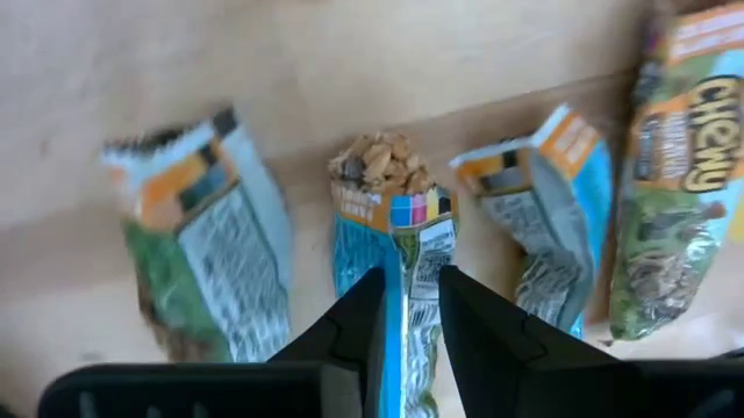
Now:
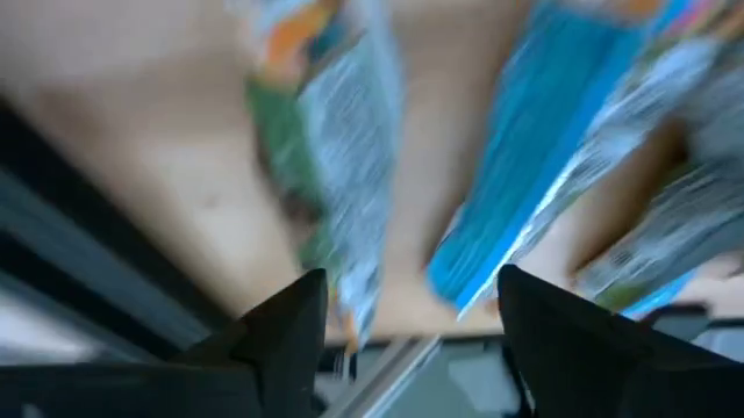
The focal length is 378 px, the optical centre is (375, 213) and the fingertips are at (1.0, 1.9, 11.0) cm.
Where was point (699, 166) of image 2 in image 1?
[535, 258]
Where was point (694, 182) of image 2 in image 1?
[536, 273]
